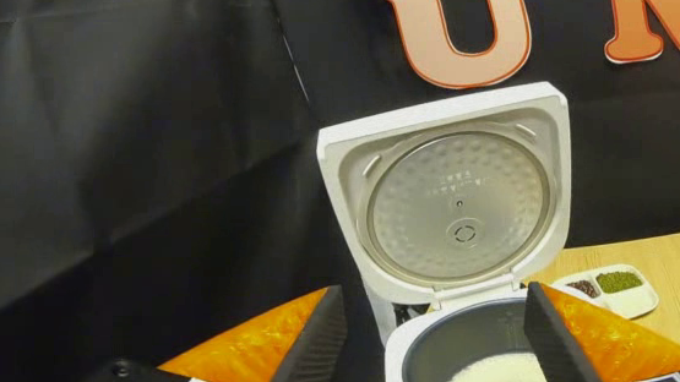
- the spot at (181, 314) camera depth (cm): 62.0
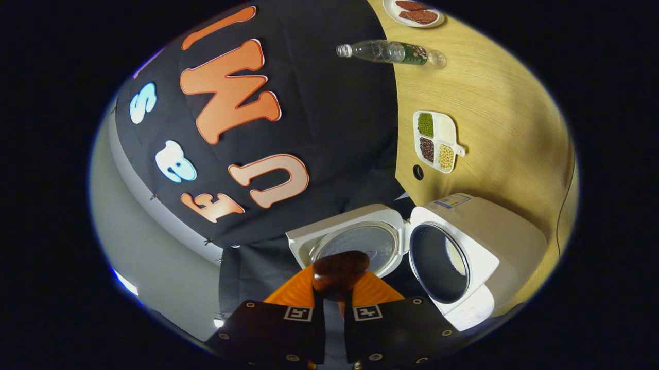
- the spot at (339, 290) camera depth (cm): 8.5
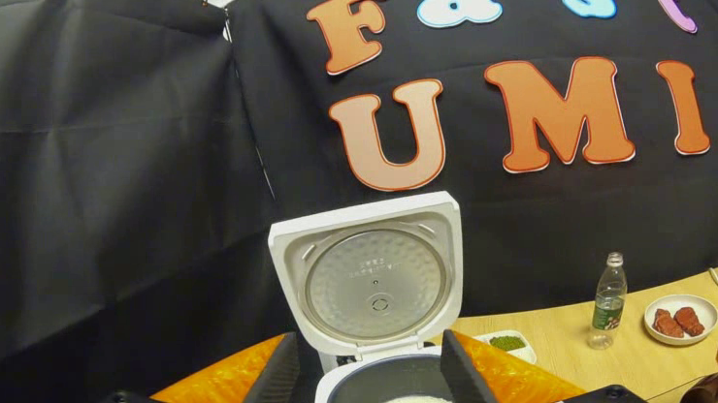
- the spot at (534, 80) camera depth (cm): 60.4
